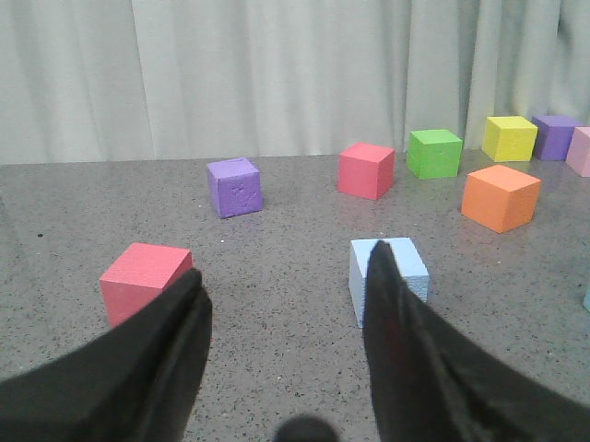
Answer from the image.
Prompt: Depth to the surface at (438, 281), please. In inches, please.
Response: The depth is 19.0 in.

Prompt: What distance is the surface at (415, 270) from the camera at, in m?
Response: Its depth is about 0.403 m.

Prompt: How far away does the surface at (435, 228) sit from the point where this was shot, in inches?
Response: 22.8 in.

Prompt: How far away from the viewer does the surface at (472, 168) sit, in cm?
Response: 74.4 cm or so.

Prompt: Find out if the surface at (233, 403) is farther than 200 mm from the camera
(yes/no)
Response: yes

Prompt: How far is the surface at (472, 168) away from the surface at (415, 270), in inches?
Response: Best guess: 15.9 in.

